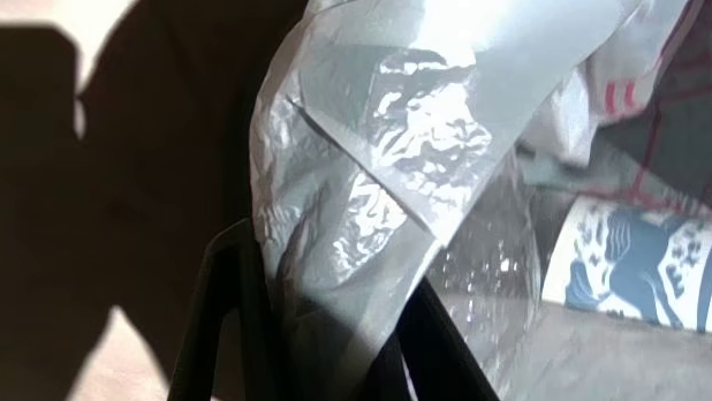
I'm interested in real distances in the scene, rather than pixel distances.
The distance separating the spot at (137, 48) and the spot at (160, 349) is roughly 150 mm.
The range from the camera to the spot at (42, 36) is 340 mm.
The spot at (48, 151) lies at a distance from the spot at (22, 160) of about 13 mm.
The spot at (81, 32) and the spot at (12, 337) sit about 151 mm from each other.
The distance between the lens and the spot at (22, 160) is 340 mm.
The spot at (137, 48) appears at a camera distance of 357 mm.
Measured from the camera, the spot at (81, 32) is 346 mm away.
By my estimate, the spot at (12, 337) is 346 mm from the camera.
